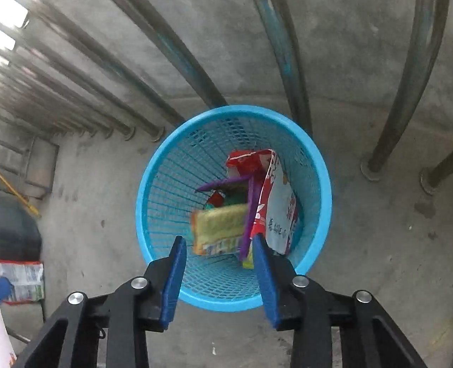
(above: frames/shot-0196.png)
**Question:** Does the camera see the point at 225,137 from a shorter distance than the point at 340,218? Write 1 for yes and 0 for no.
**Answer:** 1

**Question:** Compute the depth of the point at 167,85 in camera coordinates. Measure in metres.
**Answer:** 0.516

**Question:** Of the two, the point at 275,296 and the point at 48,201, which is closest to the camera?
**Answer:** point at 275,296

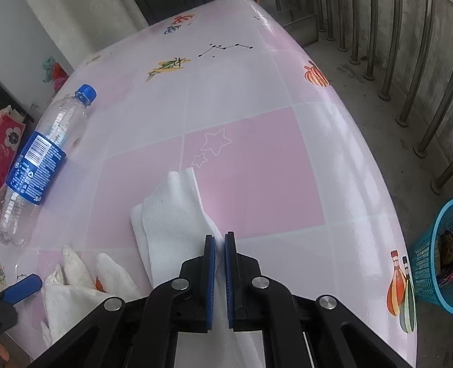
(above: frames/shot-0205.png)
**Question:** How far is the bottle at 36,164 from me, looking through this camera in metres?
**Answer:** 0.184

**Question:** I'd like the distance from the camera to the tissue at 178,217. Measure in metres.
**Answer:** 0.139

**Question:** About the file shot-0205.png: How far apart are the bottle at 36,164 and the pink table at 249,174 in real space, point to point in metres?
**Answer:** 0.244

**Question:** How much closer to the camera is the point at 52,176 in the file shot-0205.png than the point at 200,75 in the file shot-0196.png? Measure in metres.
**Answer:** 0.082

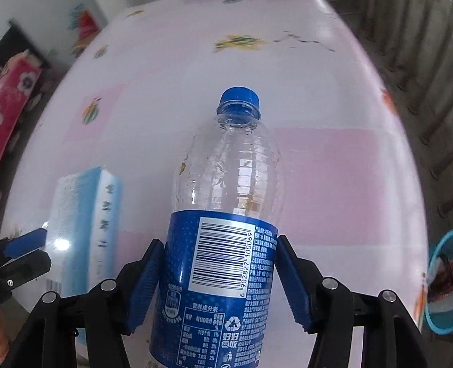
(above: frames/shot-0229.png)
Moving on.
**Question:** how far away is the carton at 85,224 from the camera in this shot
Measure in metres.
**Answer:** 0.153

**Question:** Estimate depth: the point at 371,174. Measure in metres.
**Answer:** 0.148

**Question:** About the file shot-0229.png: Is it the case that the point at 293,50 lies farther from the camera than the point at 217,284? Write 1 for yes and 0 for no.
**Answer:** 1

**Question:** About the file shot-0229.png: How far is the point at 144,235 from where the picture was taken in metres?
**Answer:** 0.170

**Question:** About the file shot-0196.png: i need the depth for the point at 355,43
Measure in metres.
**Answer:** 0.250

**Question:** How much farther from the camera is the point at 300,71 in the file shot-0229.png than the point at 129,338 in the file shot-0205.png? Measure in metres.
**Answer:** 0.148

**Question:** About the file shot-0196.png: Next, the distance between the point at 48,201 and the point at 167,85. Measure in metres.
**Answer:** 1.001

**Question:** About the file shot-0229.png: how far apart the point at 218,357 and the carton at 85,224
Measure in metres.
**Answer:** 0.147

